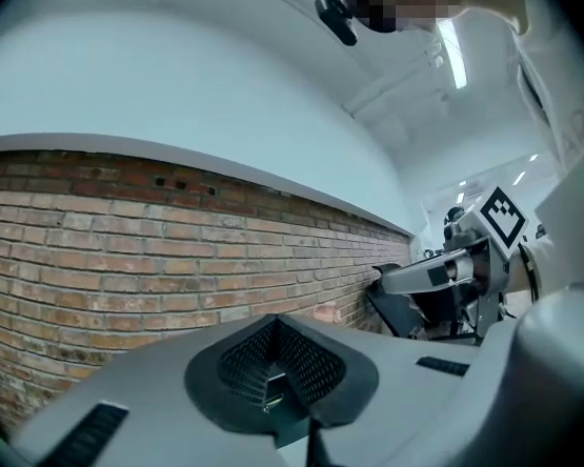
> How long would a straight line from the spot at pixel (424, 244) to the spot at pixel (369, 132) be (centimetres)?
about 222.6 cm
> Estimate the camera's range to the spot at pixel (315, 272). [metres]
about 0.835 m
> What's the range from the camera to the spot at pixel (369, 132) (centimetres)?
about 212.2 cm
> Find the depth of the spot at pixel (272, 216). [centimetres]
about 74.3 cm
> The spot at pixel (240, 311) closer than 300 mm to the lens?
no
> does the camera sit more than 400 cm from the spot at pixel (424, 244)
no
